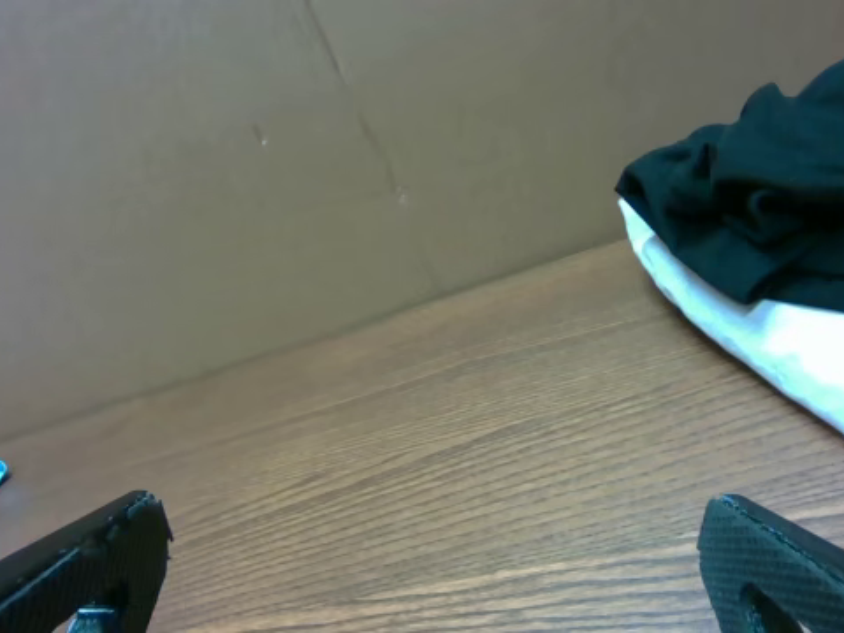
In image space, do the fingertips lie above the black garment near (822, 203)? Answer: No.
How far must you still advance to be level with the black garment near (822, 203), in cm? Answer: Approx. 21.0 cm.
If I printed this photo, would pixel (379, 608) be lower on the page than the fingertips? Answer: Yes.
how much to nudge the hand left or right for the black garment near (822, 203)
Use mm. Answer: Roughly 194 mm to the right.
